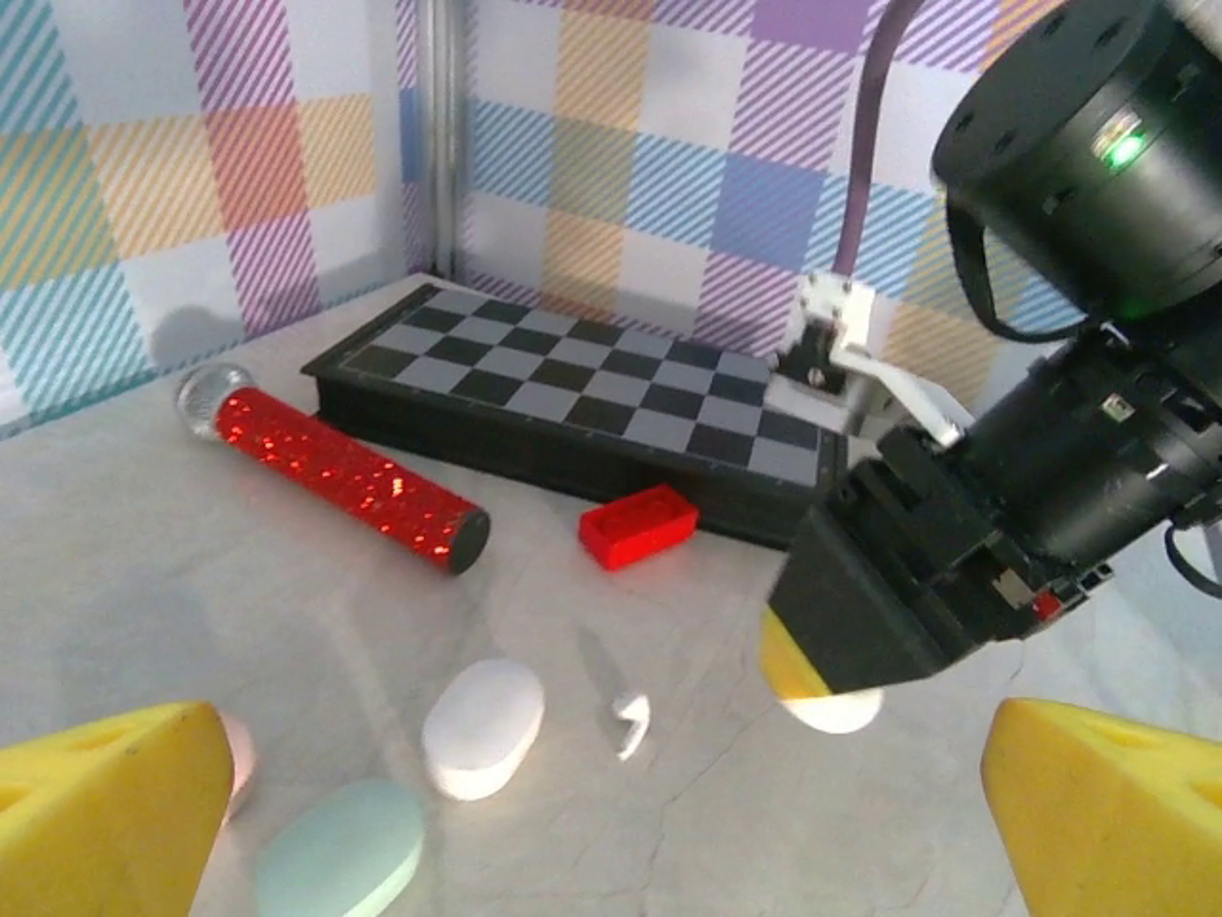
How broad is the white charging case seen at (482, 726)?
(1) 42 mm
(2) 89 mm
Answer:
1
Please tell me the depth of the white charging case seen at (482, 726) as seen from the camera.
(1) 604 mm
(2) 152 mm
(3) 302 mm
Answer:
3
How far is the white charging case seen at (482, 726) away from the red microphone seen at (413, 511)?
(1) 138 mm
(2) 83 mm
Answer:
1
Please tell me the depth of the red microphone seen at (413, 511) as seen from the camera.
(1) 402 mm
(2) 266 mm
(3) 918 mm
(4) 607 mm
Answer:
1
